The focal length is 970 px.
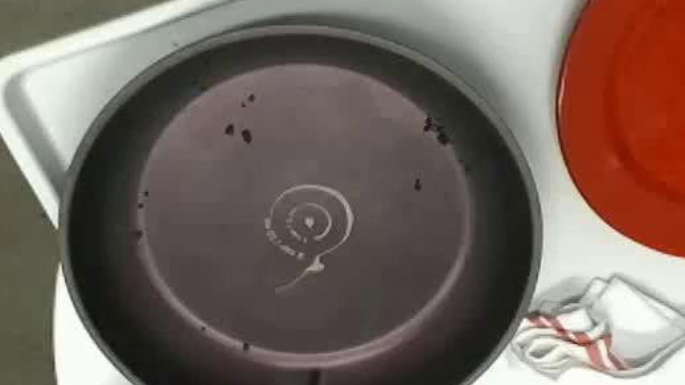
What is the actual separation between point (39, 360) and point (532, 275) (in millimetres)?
1186

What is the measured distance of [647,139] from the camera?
65.3 cm

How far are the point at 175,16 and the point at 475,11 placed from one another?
0.184 metres

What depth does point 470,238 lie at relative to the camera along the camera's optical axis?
0.689 m

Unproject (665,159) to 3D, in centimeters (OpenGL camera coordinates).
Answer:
(22.2, 2.3, -66.0)

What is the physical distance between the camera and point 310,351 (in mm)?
733

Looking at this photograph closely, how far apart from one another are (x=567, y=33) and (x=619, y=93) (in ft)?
0.174

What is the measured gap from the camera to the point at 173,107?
642 millimetres

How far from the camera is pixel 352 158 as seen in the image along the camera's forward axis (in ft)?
2.177

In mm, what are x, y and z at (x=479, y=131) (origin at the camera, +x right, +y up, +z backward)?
(89, 39, -628)

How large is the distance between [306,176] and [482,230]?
0.130 metres

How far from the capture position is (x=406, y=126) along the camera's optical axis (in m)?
0.653

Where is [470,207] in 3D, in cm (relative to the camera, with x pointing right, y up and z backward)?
(9.0, -1.1, -67.8)

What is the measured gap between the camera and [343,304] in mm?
715

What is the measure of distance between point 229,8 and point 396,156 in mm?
145

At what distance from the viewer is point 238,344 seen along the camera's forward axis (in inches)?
28.81

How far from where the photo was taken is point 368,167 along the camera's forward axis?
2.186 feet

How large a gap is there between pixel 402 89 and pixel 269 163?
105mm
